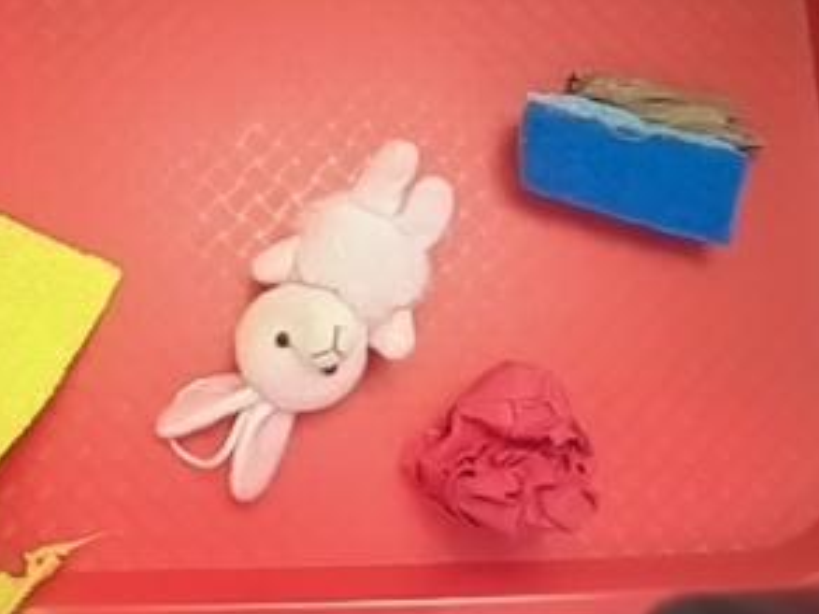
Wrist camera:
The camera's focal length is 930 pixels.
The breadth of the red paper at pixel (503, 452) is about 47 millimetres.
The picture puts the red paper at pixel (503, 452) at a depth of 255 millimetres.
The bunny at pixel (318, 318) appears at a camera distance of 251 millimetres.
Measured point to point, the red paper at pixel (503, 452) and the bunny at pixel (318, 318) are 63 millimetres apart.
